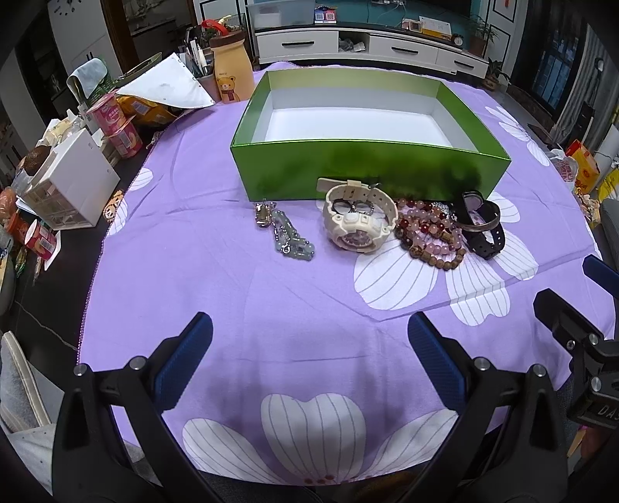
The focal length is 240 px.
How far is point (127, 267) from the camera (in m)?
0.207
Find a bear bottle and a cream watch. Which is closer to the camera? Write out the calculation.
Bear bottle: pixel (230, 75), depth ~ 32.2 cm
Cream watch: pixel (358, 222), depth ~ 17.6 cm
Depths: 17.6 < 32.2
Closer to the camera: cream watch
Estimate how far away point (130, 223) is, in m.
0.238
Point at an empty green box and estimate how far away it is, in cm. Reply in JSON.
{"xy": [367, 166], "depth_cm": 19.7}
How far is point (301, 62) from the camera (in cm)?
142.4
